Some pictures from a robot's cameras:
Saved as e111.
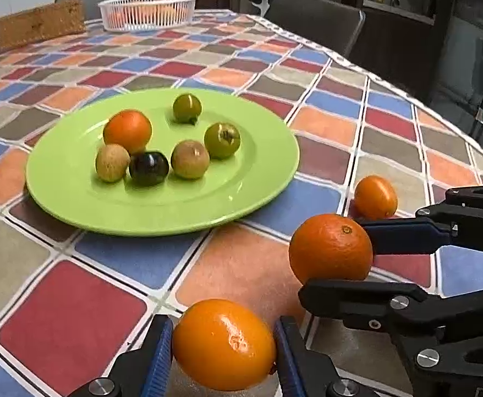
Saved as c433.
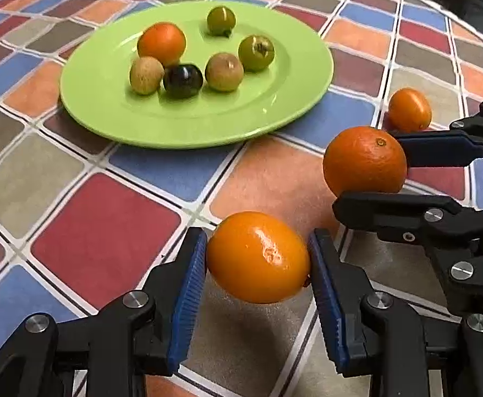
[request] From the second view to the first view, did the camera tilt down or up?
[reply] up
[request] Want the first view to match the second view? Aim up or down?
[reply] down
